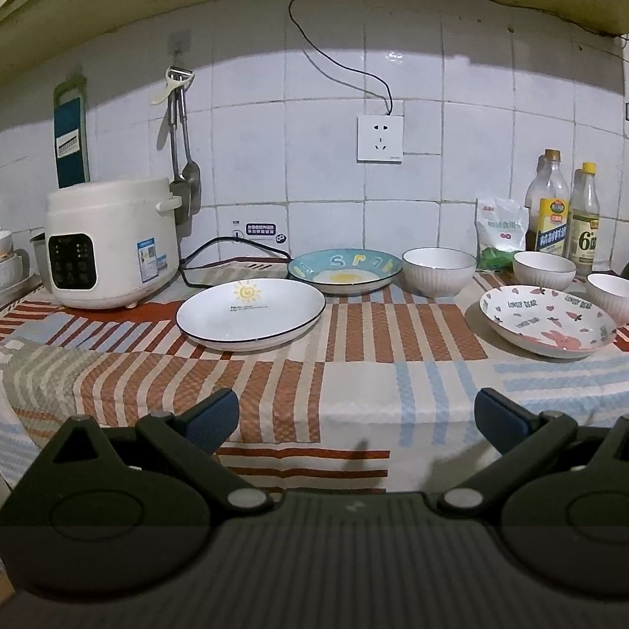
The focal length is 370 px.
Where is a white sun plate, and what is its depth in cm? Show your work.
Pixel: (250, 313)
Opposite edges: (177, 325), (324, 305)
Apparent size = sqrt((324 - 177)**2 + (325 - 305)**2) = 148 px
Physical size ~ 19.6 cm
Depth = focal length * physical size / apparent size = 370 * 19.6 / 148 = 49.0 cm
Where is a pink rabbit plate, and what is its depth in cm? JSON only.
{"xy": [547, 320], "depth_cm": 48.5}
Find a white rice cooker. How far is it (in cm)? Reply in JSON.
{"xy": [112, 243], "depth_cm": 46.9}
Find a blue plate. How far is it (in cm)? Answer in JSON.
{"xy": [345, 270], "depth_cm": 68.5}
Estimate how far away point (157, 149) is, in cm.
65.2
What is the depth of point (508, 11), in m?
0.529
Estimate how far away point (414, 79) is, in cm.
60.7
